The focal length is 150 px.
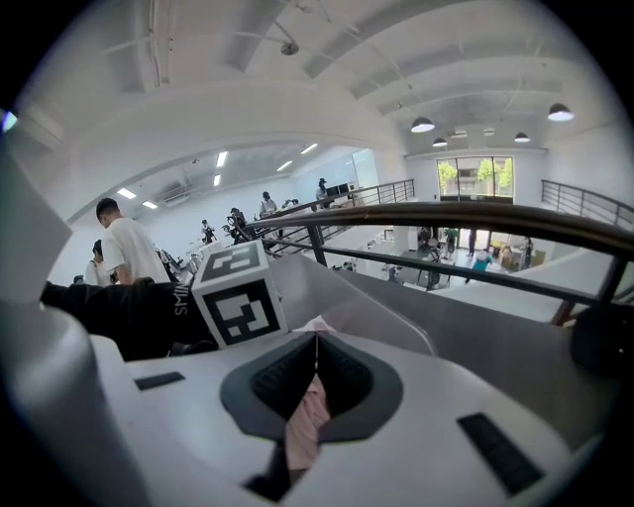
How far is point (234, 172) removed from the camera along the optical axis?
487.3 cm

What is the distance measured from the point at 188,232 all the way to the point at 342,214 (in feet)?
20.534

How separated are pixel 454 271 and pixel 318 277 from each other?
0.498m

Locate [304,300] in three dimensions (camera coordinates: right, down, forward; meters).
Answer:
(-0.036, 0.120, 0.390)

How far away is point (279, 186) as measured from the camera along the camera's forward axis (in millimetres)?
5930

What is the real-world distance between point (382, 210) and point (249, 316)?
1.935 ft

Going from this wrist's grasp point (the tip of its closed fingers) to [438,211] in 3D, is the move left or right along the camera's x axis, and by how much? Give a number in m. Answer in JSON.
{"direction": "right", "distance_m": 0.392}

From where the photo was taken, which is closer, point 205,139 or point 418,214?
point 418,214

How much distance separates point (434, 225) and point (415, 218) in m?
0.068

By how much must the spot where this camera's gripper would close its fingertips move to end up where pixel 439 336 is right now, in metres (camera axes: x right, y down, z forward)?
(0.337, 0.166, 0.205)

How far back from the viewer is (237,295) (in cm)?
9.4

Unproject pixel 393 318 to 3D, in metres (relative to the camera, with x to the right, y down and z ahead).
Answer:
(0.085, 0.070, 0.150)

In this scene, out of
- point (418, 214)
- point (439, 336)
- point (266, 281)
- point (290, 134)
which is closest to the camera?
point (266, 281)

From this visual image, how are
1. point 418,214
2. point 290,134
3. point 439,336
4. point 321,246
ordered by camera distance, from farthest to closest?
point 290,134 > point 321,246 > point 418,214 > point 439,336

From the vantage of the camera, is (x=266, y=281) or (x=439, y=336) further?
(x=439, y=336)

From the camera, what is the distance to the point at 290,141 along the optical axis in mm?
2155

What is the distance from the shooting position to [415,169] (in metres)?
5.329

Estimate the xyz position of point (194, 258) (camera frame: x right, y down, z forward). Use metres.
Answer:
(-1.074, 0.027, 1.084)

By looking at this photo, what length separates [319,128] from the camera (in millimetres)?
2397

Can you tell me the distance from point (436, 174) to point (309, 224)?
7.150 meters

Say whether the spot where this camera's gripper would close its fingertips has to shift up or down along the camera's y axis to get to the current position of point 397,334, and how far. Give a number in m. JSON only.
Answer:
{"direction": "down", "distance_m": 0.035}

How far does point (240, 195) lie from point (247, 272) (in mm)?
6609

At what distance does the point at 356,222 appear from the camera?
0.666 meters

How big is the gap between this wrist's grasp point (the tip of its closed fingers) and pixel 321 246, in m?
0.886

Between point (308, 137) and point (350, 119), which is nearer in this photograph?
point (308, 137)

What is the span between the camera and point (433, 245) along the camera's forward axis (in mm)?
5899

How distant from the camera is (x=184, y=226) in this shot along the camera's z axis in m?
4.386
